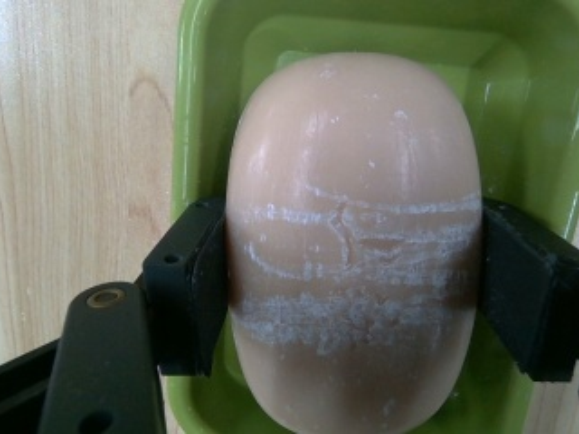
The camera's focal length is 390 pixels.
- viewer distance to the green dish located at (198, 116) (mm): 89
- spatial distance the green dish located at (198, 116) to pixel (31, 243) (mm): 93
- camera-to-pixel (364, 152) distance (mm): 66
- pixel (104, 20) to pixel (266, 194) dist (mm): 91
